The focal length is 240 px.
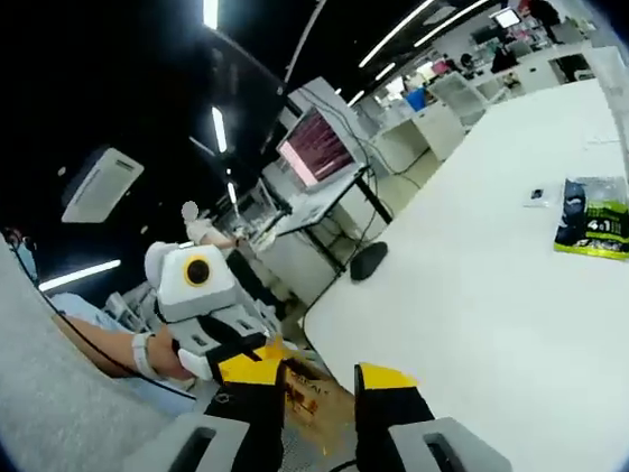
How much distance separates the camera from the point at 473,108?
1349mm

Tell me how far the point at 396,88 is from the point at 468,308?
18.527 feet

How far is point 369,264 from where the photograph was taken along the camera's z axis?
0.448 meters

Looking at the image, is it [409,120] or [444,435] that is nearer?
[444,435]

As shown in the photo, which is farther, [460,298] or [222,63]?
[222,63]

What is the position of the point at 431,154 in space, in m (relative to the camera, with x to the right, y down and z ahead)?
(1.768, -1.283, 3.174)

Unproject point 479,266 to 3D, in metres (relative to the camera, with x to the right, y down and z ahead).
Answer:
(0.211, 0.035, 0.250)

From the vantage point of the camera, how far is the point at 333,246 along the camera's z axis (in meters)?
2.760

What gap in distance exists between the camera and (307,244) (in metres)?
1.795

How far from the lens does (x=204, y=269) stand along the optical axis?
0.192 m

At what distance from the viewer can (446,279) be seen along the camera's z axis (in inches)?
11.03

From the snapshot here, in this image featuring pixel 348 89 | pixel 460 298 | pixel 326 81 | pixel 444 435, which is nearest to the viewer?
pixel 444 435

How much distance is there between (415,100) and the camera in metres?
2.386

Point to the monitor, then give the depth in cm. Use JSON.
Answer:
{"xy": [317, 147], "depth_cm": 73.6}

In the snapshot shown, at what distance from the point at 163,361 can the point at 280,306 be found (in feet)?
7.001

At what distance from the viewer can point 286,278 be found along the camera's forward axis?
1777 millimetres

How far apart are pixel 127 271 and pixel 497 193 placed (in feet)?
19.076

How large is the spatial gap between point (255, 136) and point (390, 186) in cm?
274.4
